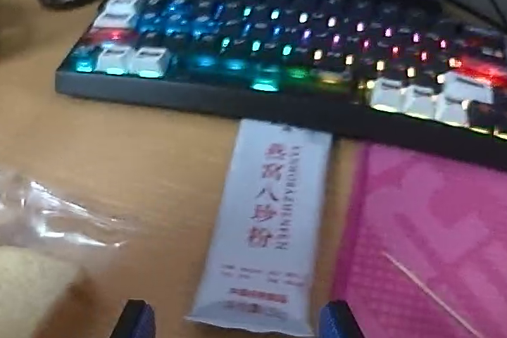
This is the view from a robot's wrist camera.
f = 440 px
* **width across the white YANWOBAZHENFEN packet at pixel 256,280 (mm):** 46
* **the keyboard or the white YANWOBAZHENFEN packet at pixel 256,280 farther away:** keyboard
